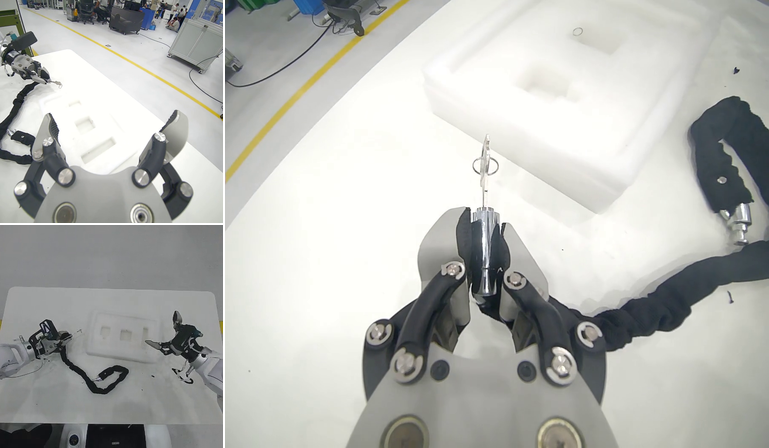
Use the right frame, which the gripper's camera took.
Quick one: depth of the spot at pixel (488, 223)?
0.119 meters

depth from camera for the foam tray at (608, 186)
0.143 meters

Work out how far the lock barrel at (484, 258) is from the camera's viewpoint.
0.109 meters

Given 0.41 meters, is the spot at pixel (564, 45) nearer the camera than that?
yes

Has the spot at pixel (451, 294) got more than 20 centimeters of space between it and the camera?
no

